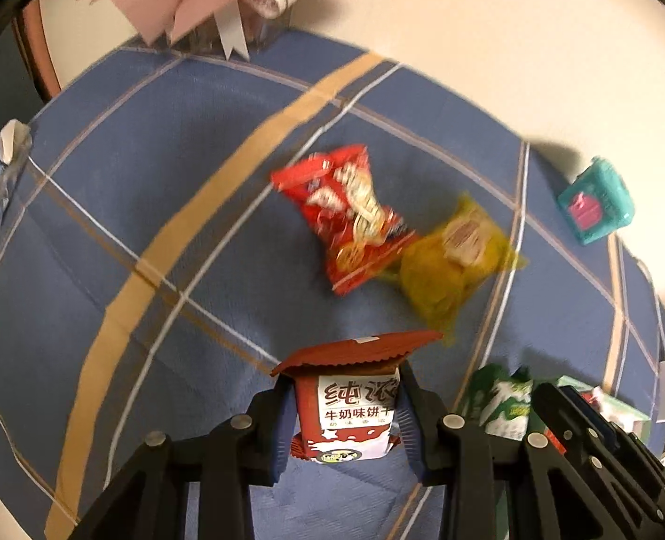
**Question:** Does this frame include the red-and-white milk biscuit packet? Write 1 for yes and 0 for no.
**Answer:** 1

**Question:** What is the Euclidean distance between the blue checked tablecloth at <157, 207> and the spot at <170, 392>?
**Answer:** About 126 millimeters

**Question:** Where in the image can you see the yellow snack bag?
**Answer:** <453, 258>

